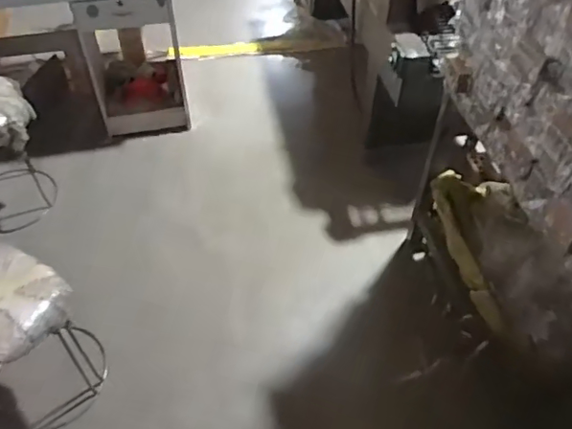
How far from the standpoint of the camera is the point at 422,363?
1.743 m

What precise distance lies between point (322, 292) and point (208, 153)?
2.792 ft

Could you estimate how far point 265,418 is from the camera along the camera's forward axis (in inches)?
67.65

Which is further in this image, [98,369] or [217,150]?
[217,150]

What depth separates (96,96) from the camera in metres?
2.280

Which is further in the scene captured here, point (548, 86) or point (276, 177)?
point (276, 177)

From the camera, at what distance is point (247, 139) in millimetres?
2489

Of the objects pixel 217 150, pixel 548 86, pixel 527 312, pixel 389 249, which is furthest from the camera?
pixel 217 150

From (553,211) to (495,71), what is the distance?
0.351m

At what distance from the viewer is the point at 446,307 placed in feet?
6.130

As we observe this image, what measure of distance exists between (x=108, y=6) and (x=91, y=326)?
1.207m

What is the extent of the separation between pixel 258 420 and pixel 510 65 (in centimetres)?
126.0

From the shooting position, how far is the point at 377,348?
1.776 m

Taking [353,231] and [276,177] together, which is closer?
[353,231]

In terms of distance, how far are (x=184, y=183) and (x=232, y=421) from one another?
3.182ft

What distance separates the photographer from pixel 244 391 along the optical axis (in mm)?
1744

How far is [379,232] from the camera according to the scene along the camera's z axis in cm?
212.2

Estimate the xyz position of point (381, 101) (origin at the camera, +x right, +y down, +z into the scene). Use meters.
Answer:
(0.375, -0.442, 2.107)

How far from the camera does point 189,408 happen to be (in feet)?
5.593

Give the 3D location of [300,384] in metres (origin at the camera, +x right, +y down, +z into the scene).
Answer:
(0.046, 0.554, 1.760)

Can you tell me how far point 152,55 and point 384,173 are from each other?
135.2cm

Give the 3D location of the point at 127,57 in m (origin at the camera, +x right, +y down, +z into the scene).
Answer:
(-0.784, -0.776, 2.618)

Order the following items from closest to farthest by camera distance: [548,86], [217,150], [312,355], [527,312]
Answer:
[548,86]
[527,312]
[312,355]
[217,150]
